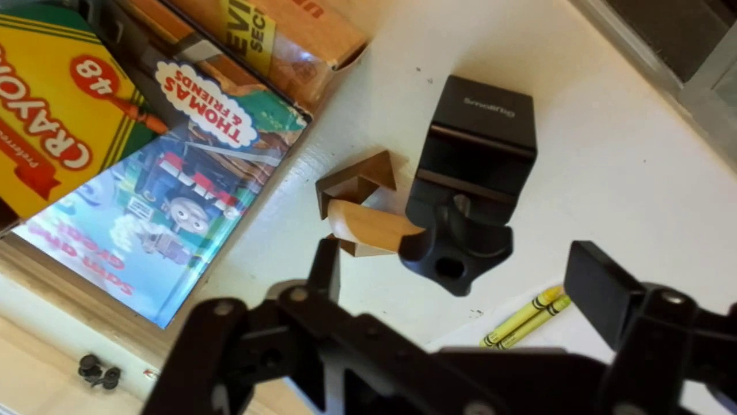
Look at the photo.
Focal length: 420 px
true distance the spot at <628, 387> to the spot at <496, 317> = 27 centimetres
distance from the spot at <348, 22> to the spot at <597, 342> = 29 centimetres
viewer distance to the spot at <597, 342> = 32 centimetres
lens-to-spot at <510, 98> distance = 21 centimetres
closer one (the spot at <496, 317>, the spot at <132, 393>) = The spot at <496, 317>
